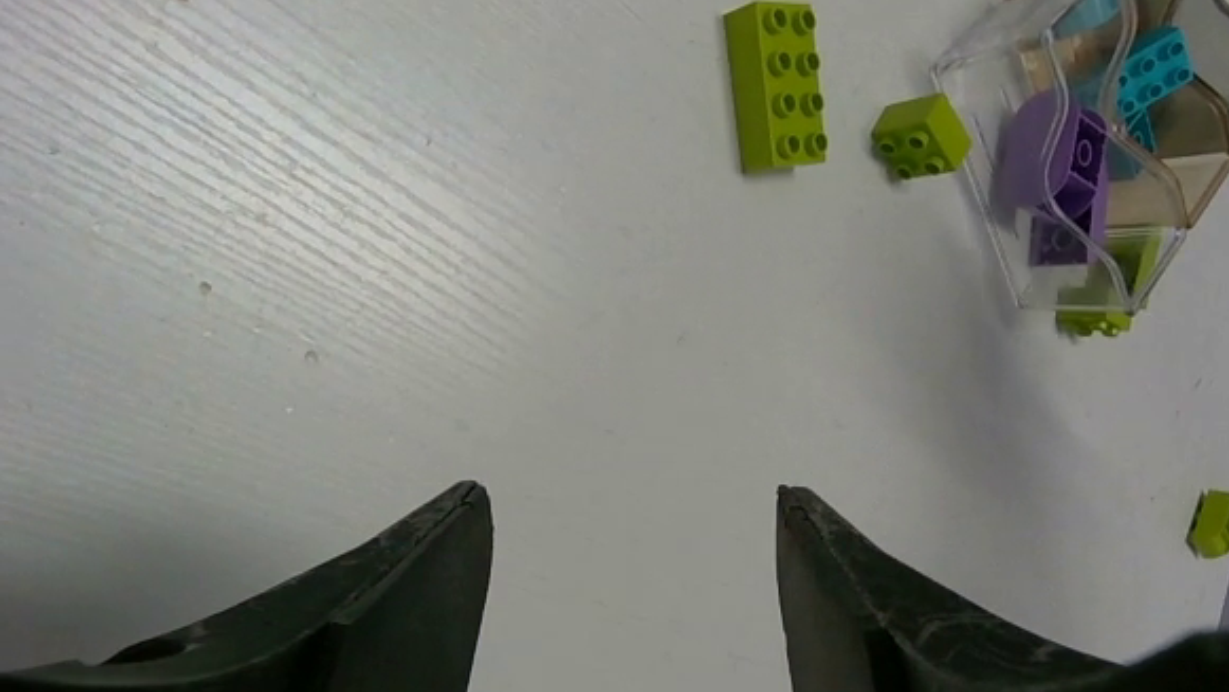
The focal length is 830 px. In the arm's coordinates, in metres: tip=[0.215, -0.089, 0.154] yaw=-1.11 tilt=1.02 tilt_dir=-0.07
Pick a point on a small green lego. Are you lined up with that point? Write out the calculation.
Small green lego: pixel (919, 136)
Going straight down, the gripper lands at: (357, 440)
Gap right in the image ≈ 0.241 m
Gap up in the image ≈ 0.126 m
Image right, in the arm's axes = (cos(yaw), sin(yaw)) = (cos(-1.11), sin(-1.11)) = (0.445, -0.896)
Image up, in the arm's axes = (-sin(yaw), cos(yaw)) = (0.896, 0.445)
Move = gap right * image right + gap up * image up = 0.241 * (0.445, -0.896) + 0.126 * (0.896, 0.445) = (0.220, -0.160) m
New position = tip + move = (0.215, -0.089) + (0.220, -0.160) = (0.435, -0.249) m
Length of the move = sqrt(0.220^2 + (-0.160)^2) = 0.272 m
Lined up (within 0.02 m)? 0.272 >= 0.02, so no
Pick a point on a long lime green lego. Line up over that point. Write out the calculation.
Long lime green lego: pixel (773, 47)
Going straight down, the gripper lands at: (357, 440)
Gap right in the image ≈ 0.156 m
Gap up in the image ≈ 0.148 m
Image right, in the arm's axes = (cos(yaw), sin(yaw)) = (cos(-1.11), sin(-1.11)) = (0.445, -0.896)
Image up, in the arm's axes = (-sin(yaw), cos(yaw)) = (0.896, 0.445)
Move = gap right * image right + gap up * image up = 0.156 * (0.445, -0.896) + 0.148 * (0.896, 0.445) = (0.202, -0.074) m
New position = tip + move = (0.215, -0.089) + (0.202, -0.074) = (0.417, -0.163) m
Length of the move = sqrt(0.202^2 + (-0.074)^2) = 0.215 m
Lined up before the move (within 0.02 m)? 0.215 >= 0.02, so no
